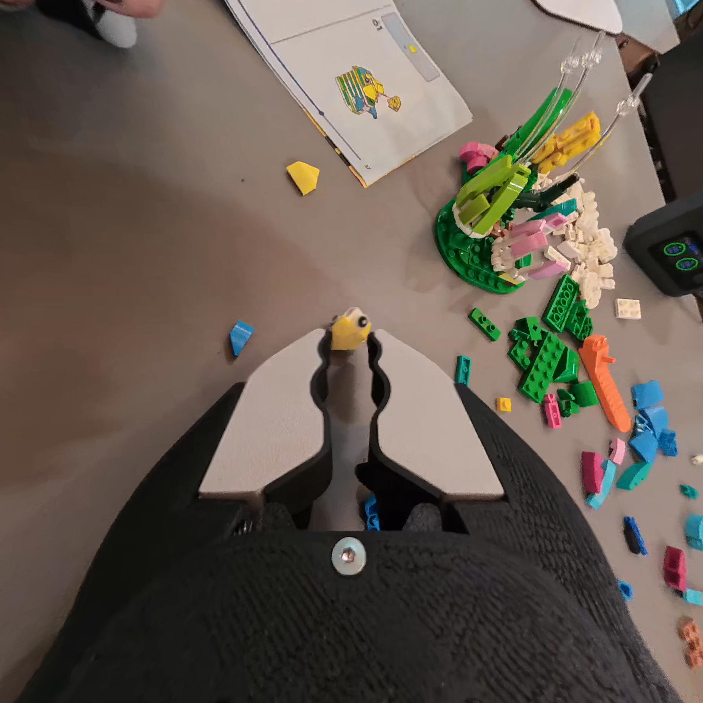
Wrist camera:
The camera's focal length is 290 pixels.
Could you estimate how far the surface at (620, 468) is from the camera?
8.3 in
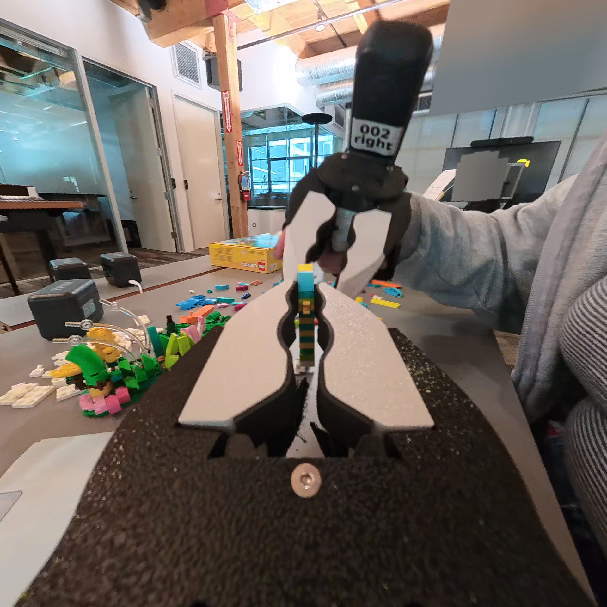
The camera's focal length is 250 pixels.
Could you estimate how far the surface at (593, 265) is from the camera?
7.8 in
